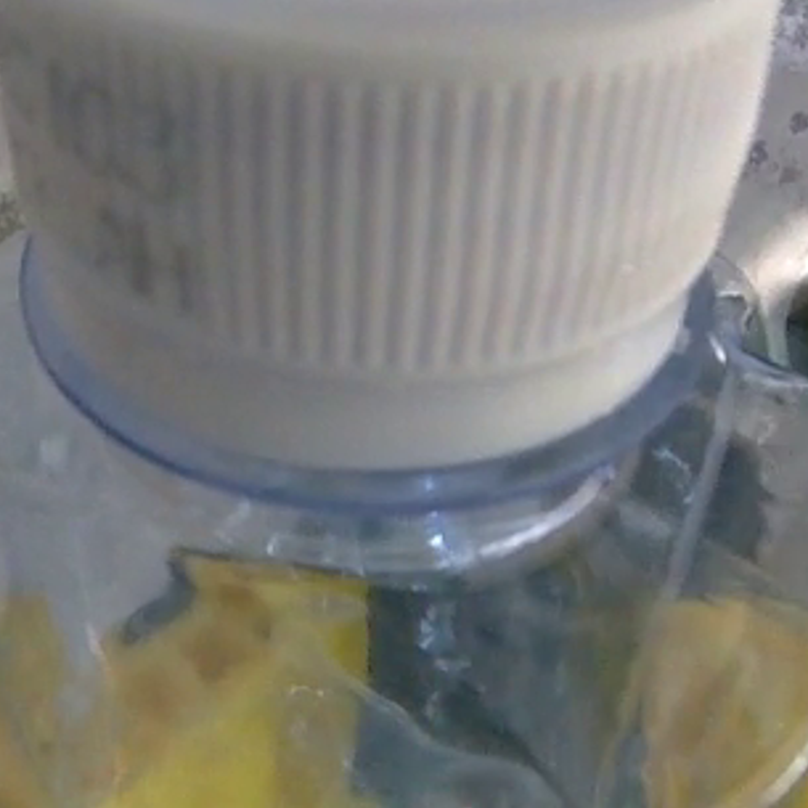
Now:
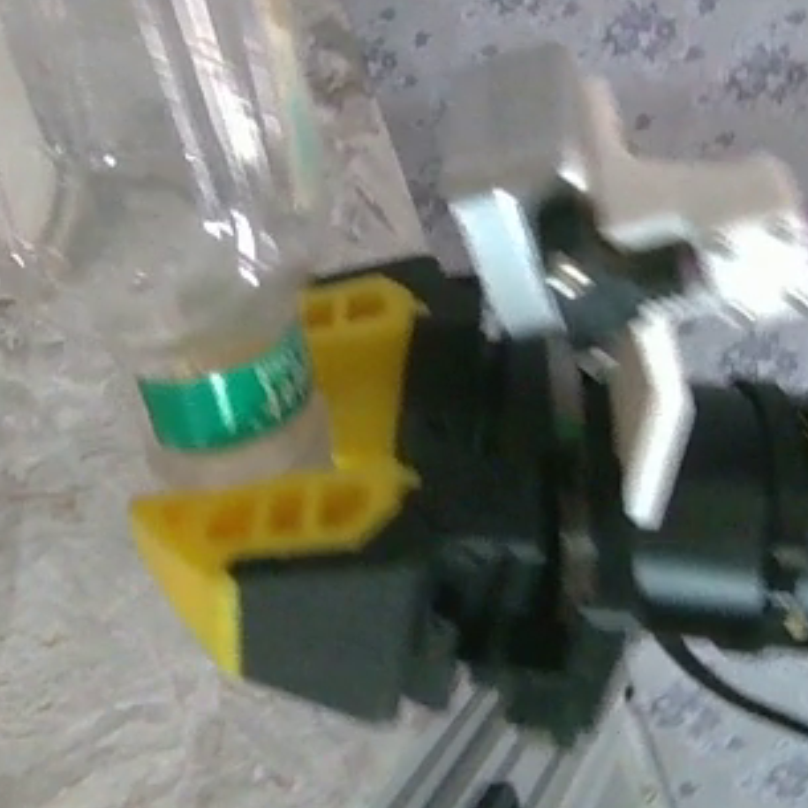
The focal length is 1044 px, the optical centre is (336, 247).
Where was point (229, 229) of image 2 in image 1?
moved
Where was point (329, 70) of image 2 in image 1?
hidden
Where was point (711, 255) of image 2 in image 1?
moved
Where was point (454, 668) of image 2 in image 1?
moved
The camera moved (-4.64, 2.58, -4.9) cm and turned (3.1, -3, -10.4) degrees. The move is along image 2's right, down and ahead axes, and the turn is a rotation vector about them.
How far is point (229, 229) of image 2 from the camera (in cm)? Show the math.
Same point in image 1: it moved, so can't triangulate
Depth: about 17.8 cm
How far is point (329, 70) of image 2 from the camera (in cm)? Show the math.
Same point in image 1: hidden, so can't triangulate
Depth: about 66.1 cm
